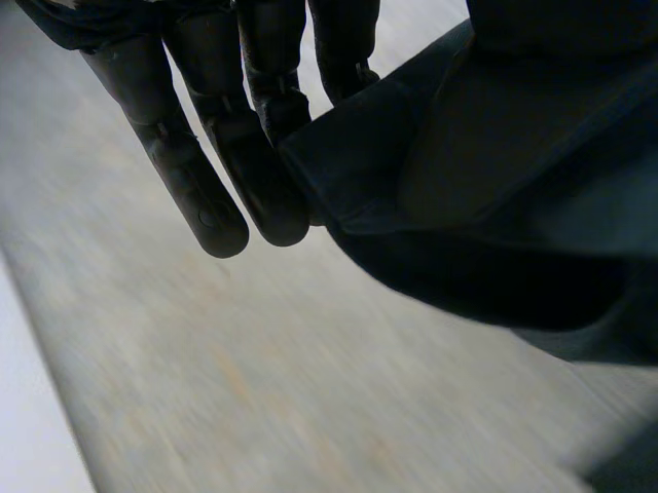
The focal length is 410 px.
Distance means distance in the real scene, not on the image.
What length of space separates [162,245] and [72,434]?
29.5 centimetres

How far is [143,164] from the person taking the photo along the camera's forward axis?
0.73m

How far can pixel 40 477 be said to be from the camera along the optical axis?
49.8cm

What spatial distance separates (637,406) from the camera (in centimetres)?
45.6

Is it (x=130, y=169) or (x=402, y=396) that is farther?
(x=130, y=169)

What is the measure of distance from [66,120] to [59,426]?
598mm

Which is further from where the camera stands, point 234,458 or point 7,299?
point 7,299

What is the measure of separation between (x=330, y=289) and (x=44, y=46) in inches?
36.18

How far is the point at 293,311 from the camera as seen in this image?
1.882 feet

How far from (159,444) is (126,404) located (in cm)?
7.8

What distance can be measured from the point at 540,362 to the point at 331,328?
0.27 meters

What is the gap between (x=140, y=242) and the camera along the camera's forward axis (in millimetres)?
667

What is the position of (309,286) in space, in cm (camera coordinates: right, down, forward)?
(-2.9, 5.2, 58.4)

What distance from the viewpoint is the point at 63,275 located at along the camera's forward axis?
2.192 feet

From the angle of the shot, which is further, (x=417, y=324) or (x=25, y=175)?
(x=25, y=175)

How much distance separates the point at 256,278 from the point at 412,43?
514mm

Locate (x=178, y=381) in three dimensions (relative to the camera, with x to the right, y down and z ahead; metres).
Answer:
(-0.212, 0.185, 0.562)

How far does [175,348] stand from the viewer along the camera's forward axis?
1.911 ft

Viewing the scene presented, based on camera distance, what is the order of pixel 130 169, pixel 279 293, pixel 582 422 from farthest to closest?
pixel 130 169
pixel 279 293
pixel 582 422

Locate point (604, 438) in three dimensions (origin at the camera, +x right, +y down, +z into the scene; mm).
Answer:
(308, 212, 449)

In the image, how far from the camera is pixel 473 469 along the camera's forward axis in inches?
18.07

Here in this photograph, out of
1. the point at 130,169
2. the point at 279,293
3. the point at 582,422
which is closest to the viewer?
the point at 582,422

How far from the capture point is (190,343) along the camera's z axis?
1.907 feet
